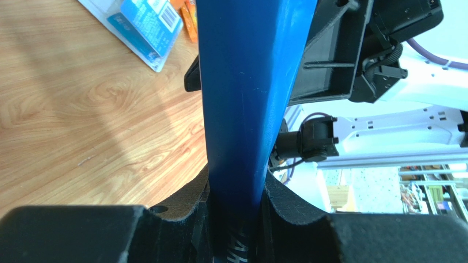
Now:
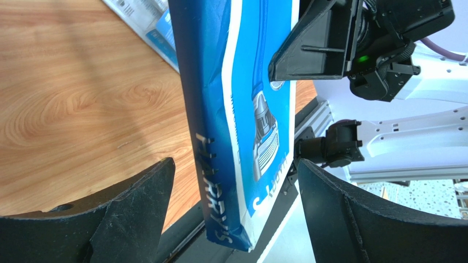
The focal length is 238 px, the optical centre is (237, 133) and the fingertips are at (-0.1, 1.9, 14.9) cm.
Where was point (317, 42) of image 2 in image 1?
[321, 56]
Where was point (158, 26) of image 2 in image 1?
[123, 8]
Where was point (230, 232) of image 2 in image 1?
out of view
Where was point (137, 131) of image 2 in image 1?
[102, 142]
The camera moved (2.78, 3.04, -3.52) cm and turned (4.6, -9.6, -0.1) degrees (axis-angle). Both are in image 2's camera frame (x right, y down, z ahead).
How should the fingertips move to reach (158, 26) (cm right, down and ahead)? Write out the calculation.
In image 1: (123, 8)
Lens distortion: small
Corrected for the turn = (123, 8) rotated by (-4.6, 9.6, 0.1) degrees = (172, 38)
Shift in x = 172 - 158 = 14 px
Pixels from centre = 172 - 237 = -65 px
Depth = (focal length * move right - pixels from centre * move ahead) / shift = (238 * 2.78 - (-65) * (-3.52)) / 14 = (661.64 - 228.8) / 14 = 432.84 / 14 = 30.9 cm
Right of the camera: about -10.4 cm
Down from the camera: about -14.1 cm
Offset = (right, down, depth) - fingertips = (-10.4, -14.1, 30.9) - (-0.1, 1.9, 14.9) = (-10.3, -16.0, 16.0) cm
Between the fingers? no
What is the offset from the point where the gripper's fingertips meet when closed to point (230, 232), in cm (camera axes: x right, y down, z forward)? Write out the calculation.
In image 1: out of view, so can't triangulate
Depth by eye: about 13.6 cm
Right of the camera = (x - centre x) * depth / focal length = (230 - 237) * 13.6 / 238 = -0.4 cm
Down from the camera = (y - centre y) * depth / focal length = (232 - 133) * 13.6 / 238 = 5.7 cm
Offset = (right, down, depth) - fingertips = (-0.4, 5.7, 13.6) - (-0.1, 1.9, 14.9) = (-0.3, 3.8, -1.3) cm
Between the fingers? maybe
